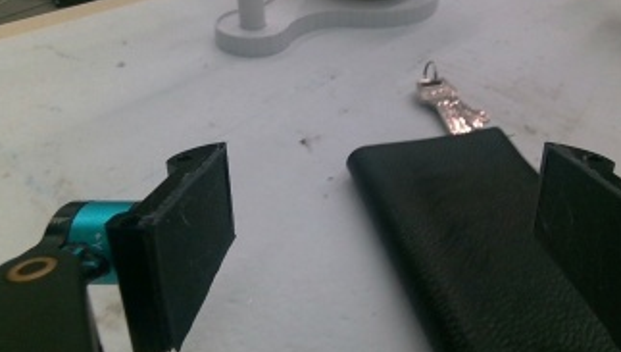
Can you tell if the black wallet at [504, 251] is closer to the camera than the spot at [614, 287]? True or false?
false
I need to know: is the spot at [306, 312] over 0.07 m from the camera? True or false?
true
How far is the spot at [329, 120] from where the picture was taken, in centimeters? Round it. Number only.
26
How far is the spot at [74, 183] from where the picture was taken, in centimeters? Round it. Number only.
22
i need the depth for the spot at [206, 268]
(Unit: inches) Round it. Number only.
4
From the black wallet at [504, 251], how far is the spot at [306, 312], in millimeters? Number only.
85
